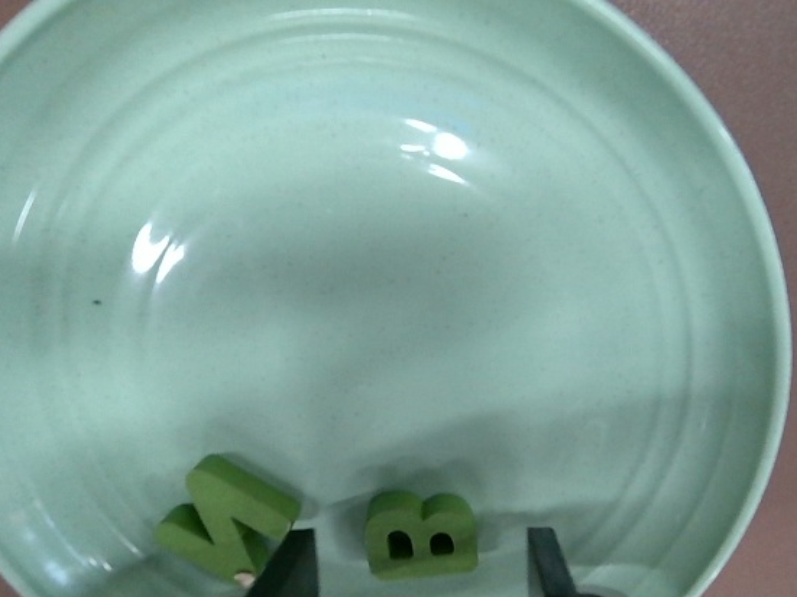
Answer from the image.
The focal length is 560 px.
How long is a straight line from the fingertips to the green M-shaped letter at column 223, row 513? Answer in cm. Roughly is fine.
6 centimeters.
